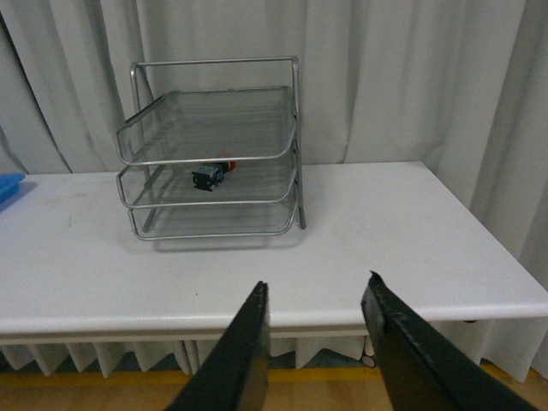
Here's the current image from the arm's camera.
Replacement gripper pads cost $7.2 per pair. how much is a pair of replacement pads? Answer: $7.2
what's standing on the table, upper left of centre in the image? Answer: a three-tier wire mesh rack
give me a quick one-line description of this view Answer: A silver wire rack with a small dark and red item inside stands on a white table in front of pale curtains, with the dark gripper fingers at the bottom.
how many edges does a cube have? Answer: 12
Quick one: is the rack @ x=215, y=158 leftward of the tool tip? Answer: yes
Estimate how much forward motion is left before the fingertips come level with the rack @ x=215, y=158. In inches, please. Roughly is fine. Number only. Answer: 15
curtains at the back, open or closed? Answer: closed
